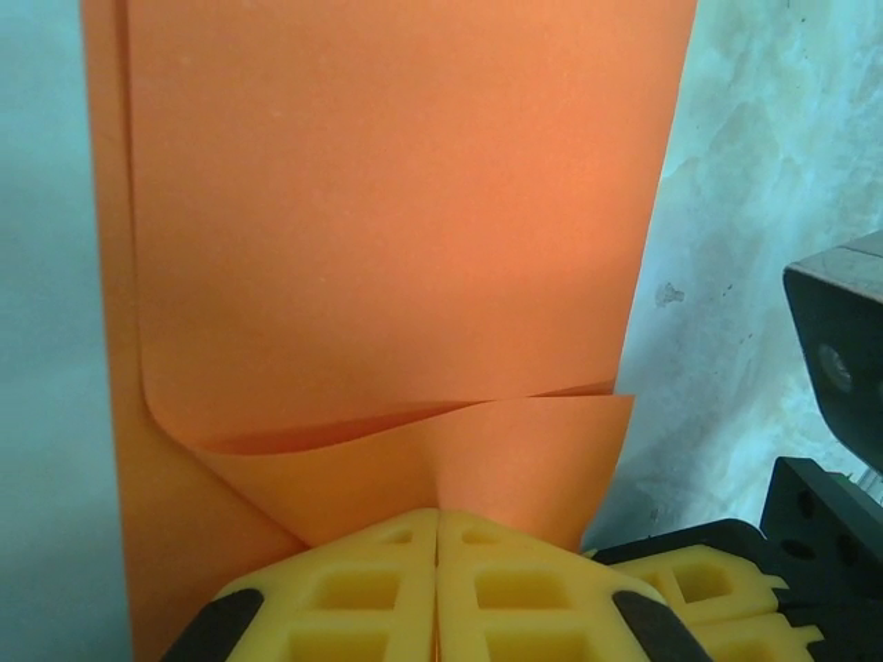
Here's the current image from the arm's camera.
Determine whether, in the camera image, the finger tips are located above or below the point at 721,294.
below
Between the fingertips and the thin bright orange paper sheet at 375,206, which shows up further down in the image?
the fingertips
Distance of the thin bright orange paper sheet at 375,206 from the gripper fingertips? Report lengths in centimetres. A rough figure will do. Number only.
6
